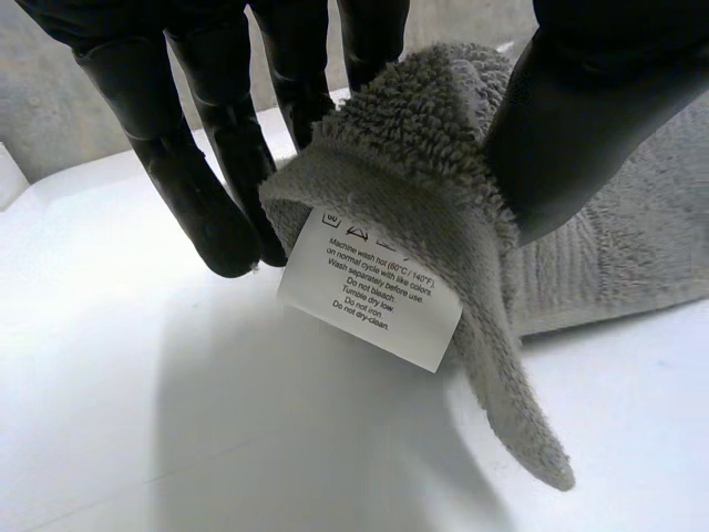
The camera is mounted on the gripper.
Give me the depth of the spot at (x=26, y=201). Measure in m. Maybe 0.472m.
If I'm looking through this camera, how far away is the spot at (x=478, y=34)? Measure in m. It's 0.645m away.
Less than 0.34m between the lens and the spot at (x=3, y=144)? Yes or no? no
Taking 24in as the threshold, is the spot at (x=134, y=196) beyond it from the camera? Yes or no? no
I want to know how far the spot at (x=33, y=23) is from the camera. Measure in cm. I'd estimate 49.3cm.
